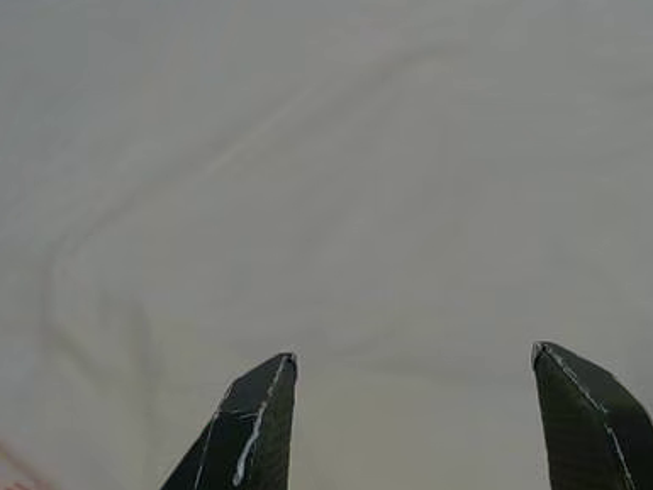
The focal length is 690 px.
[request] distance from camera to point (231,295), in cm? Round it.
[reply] 41 centimetres.
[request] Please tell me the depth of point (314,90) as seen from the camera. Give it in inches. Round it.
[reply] 20 inches.
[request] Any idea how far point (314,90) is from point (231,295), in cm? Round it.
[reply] 18 centimetres.
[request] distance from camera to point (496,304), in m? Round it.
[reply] 0.37 metres.
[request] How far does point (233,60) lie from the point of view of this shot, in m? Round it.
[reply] 0.55 metres.
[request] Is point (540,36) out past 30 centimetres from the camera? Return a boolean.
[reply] True
